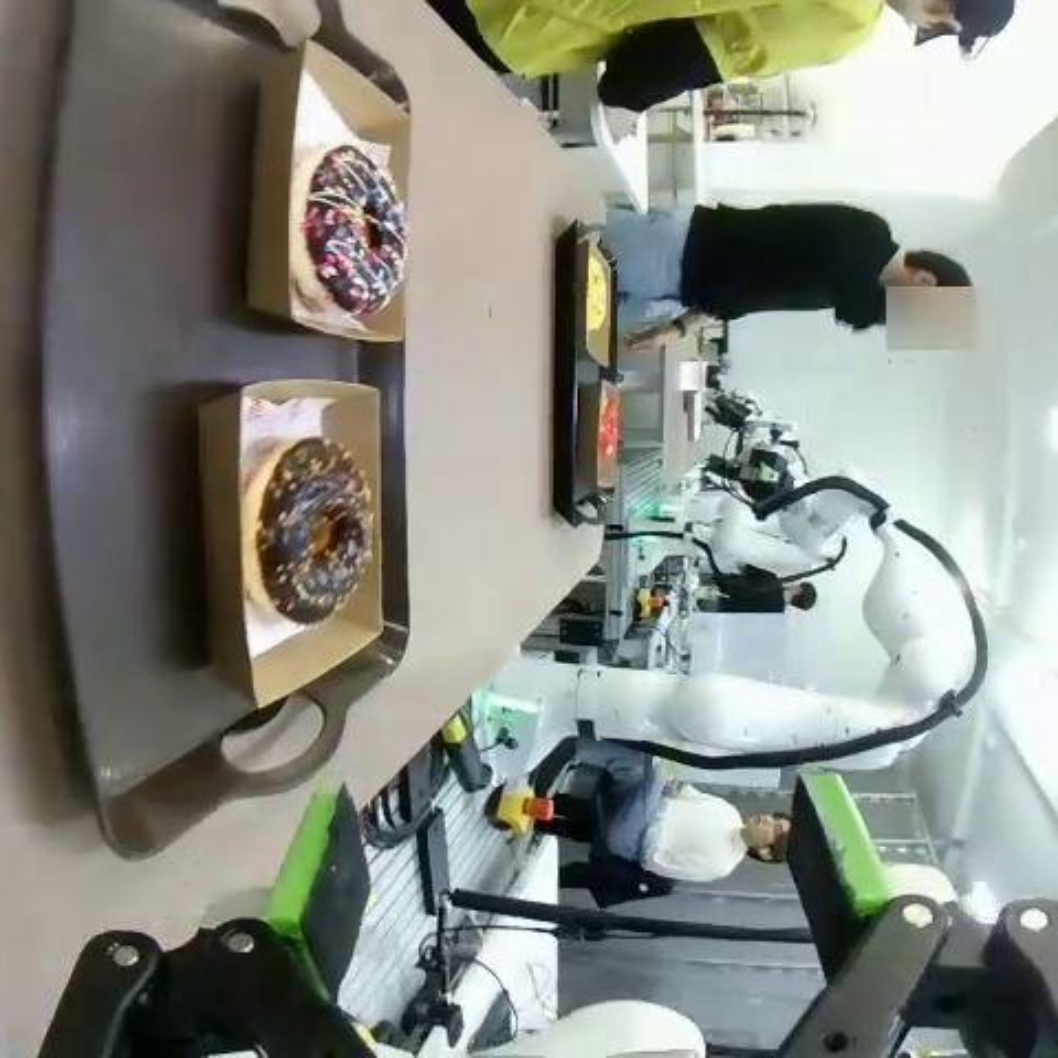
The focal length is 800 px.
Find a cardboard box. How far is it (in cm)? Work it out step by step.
Location: (318, 649)
Edges: (288, 381), (296, 688)
Span in the image = √((296 − 288)² + (688 − 381)²) = 307 px
Real span ≈ 15.1 cm
Distance = focal length × real span / span in the image = 800 × 15.1 / 307 = 39.3 cm
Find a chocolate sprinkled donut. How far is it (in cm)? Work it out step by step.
Location: (314, 516)
Edges: (314, 439), (314, 622)
Span in the image = 622 − 439 = 183 px
Real span ≈ 9.2 cm
Distance = focal length × real span / span in the image = 800 × 9.2 / 183 = 40.2 cm
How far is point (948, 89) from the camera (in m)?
3.668
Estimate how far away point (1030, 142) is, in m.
3.292
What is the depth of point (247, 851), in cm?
37.5
